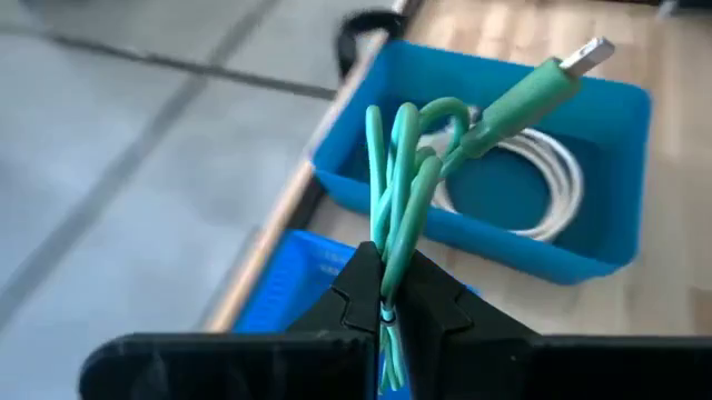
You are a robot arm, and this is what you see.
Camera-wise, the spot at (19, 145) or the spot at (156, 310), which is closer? spot at (156, 310)
